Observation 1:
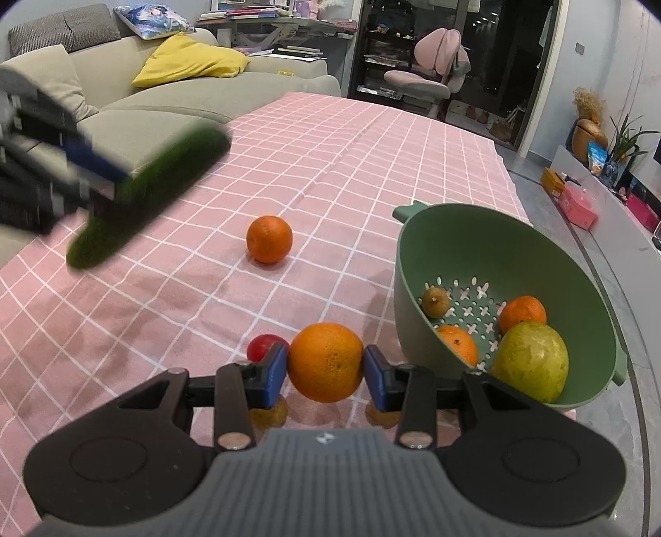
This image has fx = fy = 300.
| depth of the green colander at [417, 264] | 25 centimeters |
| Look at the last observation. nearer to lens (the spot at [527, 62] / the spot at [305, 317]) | the spot at [305, 317] |
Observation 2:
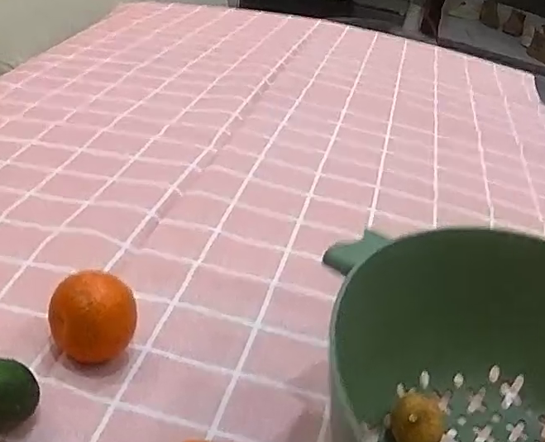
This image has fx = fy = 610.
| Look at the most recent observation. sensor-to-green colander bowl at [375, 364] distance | 26 centimeters |
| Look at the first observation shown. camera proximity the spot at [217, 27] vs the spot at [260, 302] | the spot at [260, 302] |
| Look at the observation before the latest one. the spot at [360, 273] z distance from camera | 29 centimeters |
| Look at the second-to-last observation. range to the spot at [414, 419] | 7 centimeters |
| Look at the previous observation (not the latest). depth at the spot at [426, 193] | 43 centimeters |
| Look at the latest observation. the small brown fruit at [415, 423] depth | 25 centimeters |
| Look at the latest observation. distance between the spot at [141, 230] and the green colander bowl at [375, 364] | 18 centimeters |
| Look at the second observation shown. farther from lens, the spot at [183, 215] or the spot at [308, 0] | the spot at [308, 0] |
